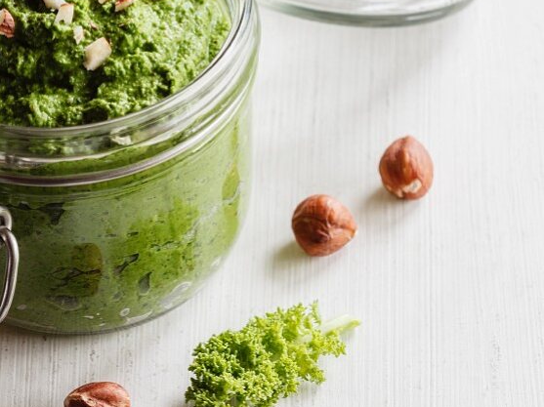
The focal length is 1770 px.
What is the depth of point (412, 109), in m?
0.544
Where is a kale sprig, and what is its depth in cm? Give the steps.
Position in the image: (261, 364)
Endpoints: (189, 402), (351, 316)
Size in the image = sqrt((351 - 189)^2 + (402 - 316)^2) = 183 px
True size ≈ 4.8 cm
Depth = focal length * true size / size in the image = 1770 * 4.8 / 183 = 46.4 cm
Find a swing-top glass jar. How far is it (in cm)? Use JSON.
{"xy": [76, 177], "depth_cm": 43.8}
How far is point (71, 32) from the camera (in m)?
0.450
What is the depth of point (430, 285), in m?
0.496
